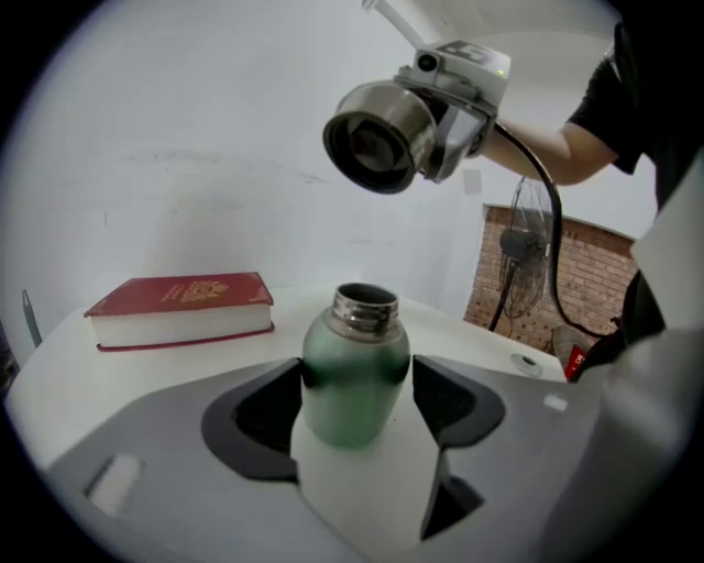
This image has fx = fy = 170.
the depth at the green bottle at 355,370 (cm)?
about 9.2 centimeters
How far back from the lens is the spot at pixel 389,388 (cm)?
about 9.9 centimeters
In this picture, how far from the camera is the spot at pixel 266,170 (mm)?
about 313 millimeters
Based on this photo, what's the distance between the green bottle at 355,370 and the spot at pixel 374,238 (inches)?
about 22.0 inches
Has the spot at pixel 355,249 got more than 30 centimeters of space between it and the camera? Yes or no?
yes
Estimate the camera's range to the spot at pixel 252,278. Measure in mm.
about 305 millimeters
